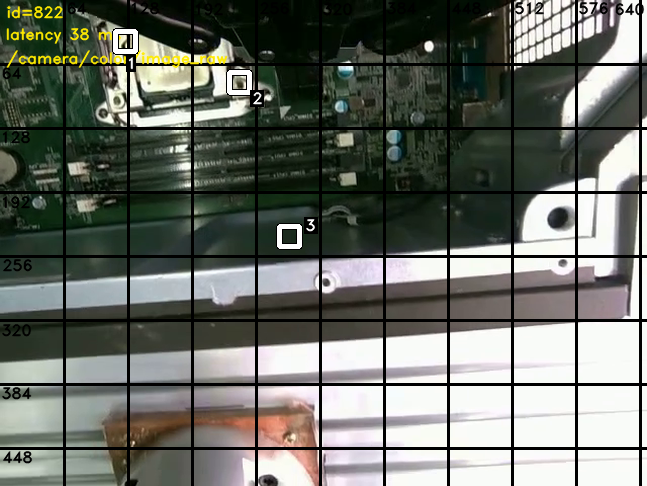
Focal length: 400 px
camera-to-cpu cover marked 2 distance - 21.5 centimeters.
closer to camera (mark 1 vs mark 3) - Mark 3.
